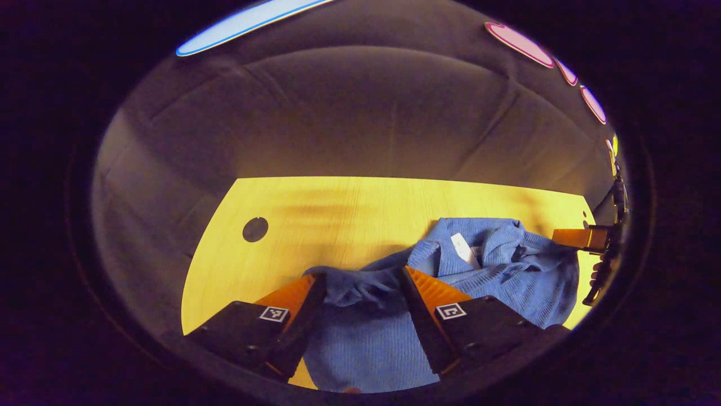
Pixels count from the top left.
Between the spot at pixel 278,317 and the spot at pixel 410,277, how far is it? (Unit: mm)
100 mm
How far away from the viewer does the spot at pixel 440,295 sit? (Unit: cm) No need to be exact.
9 cm
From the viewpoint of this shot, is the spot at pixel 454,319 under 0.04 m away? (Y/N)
N
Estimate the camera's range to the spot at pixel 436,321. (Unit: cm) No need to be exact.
7 cm
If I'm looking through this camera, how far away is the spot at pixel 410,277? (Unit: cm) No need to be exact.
13 cm
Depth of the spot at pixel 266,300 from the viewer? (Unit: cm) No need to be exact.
9 cm
